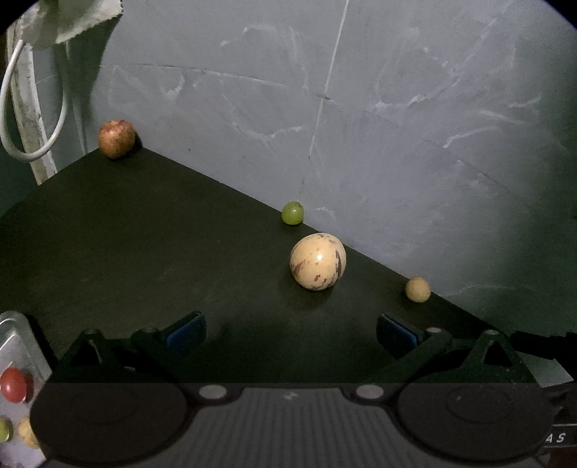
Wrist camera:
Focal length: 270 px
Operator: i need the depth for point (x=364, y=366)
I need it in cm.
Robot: 20.6 cm.
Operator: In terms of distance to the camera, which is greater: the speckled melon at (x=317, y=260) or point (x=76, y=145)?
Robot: Probably point (x=76, y=145).
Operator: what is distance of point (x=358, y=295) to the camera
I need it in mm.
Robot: It's about 255 mm away.
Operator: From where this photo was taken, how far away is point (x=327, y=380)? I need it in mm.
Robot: Around 194 mm.
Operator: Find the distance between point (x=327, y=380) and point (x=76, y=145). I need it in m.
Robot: The distance is about 0.750 m.
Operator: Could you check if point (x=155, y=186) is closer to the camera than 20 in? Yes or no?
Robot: yes
